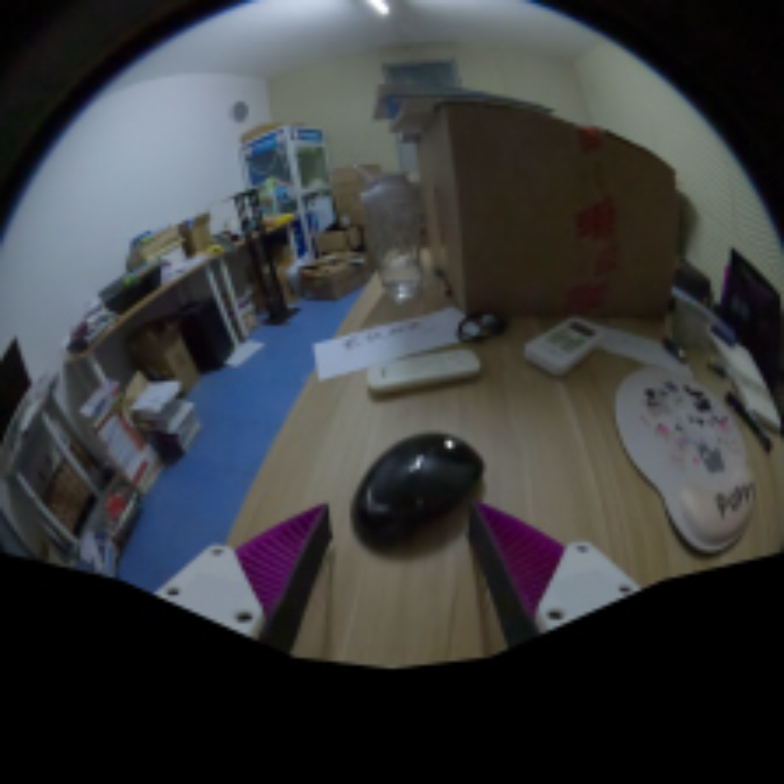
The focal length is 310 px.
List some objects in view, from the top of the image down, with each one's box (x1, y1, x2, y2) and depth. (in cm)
- cardboard box: [392, 98, 679, 318]; 31.2 cm
- cardboard box: [329, 164, 382, 189]; 264.0 cm
- clear plastic bottle: [360, 175, 424, 304]; 40.1 cm
- cardboard box: [178, 214, 214, 256]; 176.0 cm
- cardboard box: [315, 228, 364, 256]; 281.1 cm
- cardboard box: [136, 228, 182, 262]; 153.2 cm
- cardboard box: [301, 259, 371, 301]; 245.5 cm
- white paper strip: [315, 308, 466, 382]; 40.1 cm
- white calculator: [525, 318, 602, 374]; 32.3 cm
- cardboard box: [126, 318, 200, 392]; 150.9 cm
- white paper strip: [598, 329, 693, 378]; 34.2 cm
- white remote control: [368, 350, 480, 392]; 32.5 cm
- black computer mouse: [350, 434, 483, 546]; 19.8 cm

